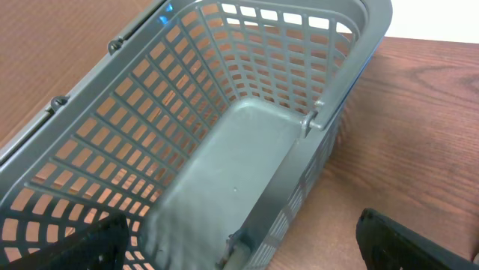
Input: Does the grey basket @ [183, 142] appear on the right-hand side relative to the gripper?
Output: no
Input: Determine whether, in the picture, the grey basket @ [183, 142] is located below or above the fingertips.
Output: above
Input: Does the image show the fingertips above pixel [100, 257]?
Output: yes
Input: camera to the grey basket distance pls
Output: about 46 cm
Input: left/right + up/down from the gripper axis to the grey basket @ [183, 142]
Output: 11 cm to the left and 14 cm down
